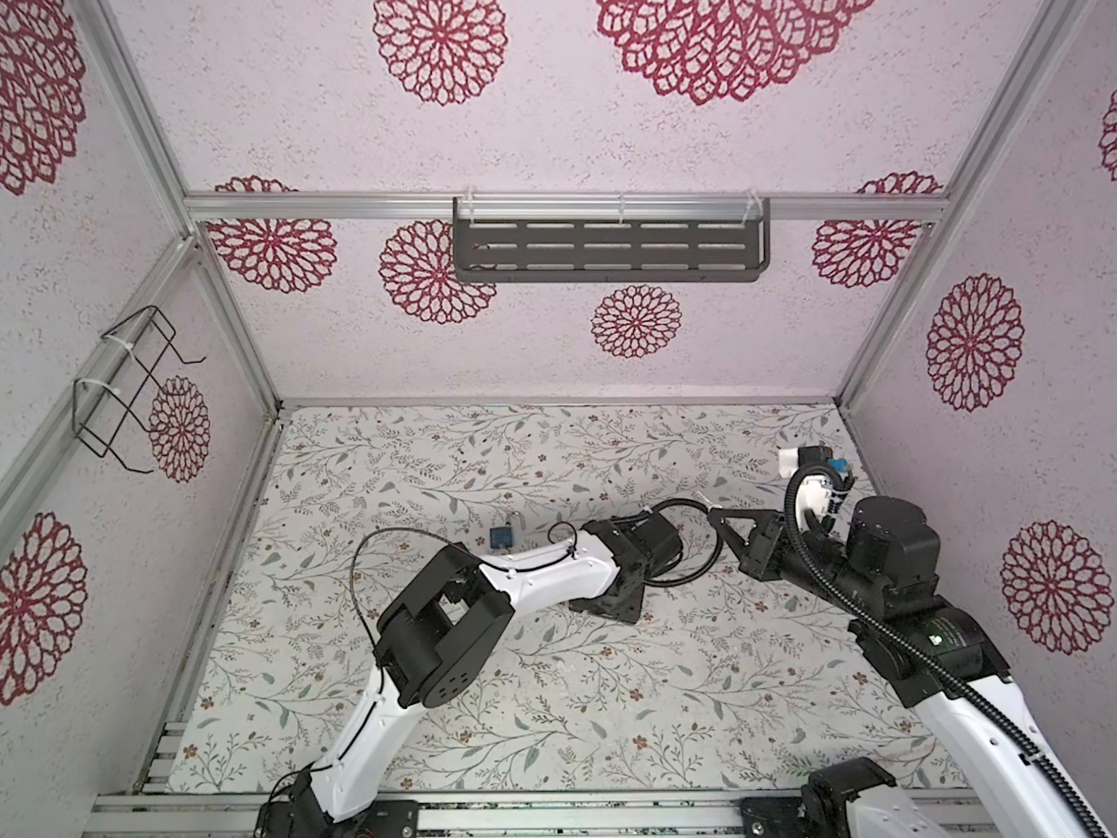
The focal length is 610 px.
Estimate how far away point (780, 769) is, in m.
0.805
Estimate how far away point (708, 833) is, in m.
0.767
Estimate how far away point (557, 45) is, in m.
0.795
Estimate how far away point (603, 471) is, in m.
1.132
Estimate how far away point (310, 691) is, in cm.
87.1
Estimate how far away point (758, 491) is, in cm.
109.7
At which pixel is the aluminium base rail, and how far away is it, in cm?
(552, 837), 76.7 cm
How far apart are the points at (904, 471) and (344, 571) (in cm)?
100.8
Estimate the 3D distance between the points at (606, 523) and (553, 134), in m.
0.568
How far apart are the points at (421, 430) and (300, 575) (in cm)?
35.5
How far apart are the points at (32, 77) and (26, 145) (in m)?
0.079
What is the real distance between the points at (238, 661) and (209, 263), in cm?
63.8
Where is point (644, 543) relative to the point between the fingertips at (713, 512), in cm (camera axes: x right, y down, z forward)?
-6.9, 4.4, 5.9
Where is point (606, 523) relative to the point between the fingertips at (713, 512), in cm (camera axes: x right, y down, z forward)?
-12.2, 1.4, 2.1
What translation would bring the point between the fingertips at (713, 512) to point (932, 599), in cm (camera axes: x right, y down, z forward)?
14.7, 6.4, -16.5
